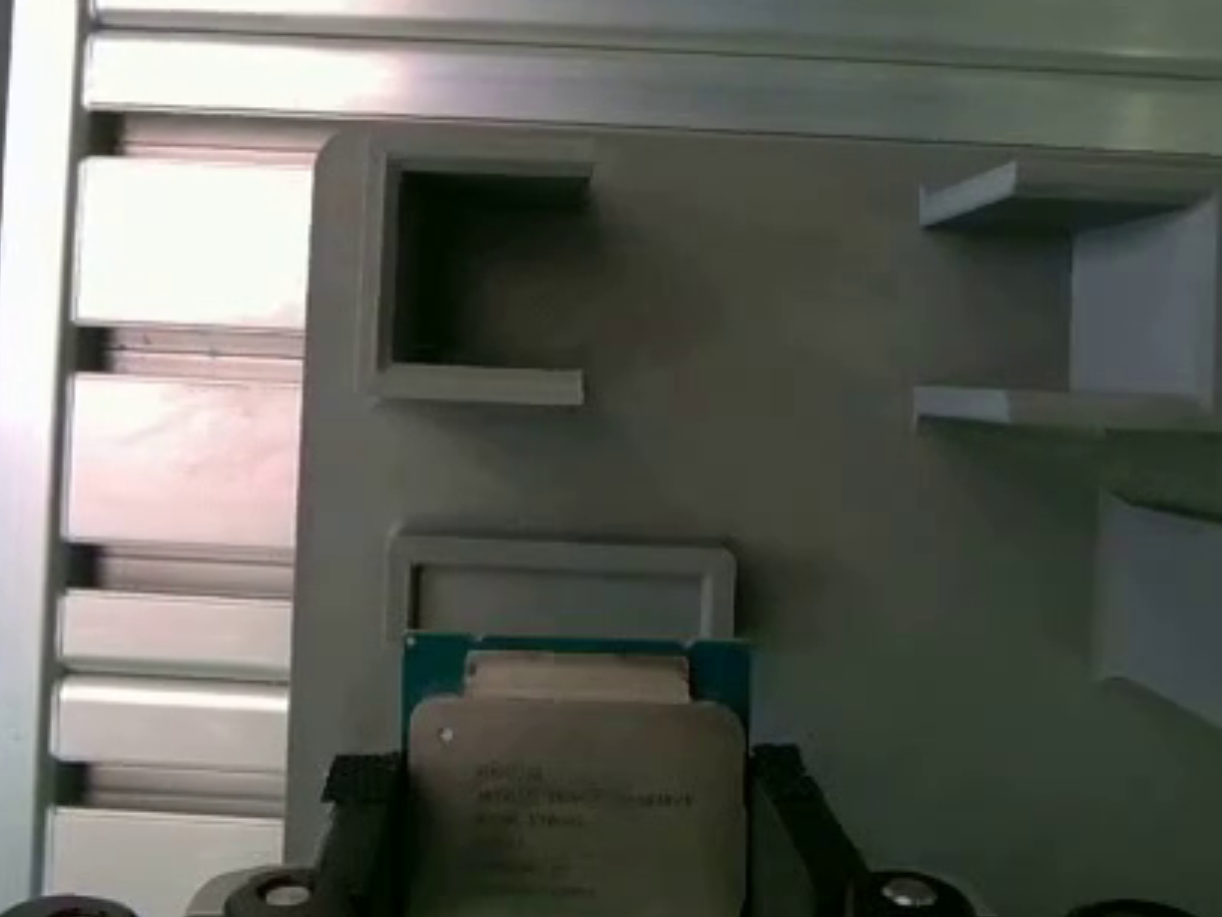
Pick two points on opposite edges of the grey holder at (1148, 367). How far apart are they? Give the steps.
Physical span: about 3.8 cm
Opposite edges: (1071, 426), (1079, 166)
Apparent span = sqrt((1079 - 1071)^2 + (426 - 166)^2) = 260 px
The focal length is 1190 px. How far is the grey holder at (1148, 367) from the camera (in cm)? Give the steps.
Distance = focal length * physical span / apparent span = 1190 * 3.8 / 260 = 17.4 cm
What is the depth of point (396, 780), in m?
0.15
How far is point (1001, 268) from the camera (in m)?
0.21
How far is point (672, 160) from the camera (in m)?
0.21
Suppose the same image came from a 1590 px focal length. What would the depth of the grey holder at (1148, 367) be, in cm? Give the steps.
Distance = focal length * physical span / apparent span = 1590 * 3.8 / 260 = 23.2 cm
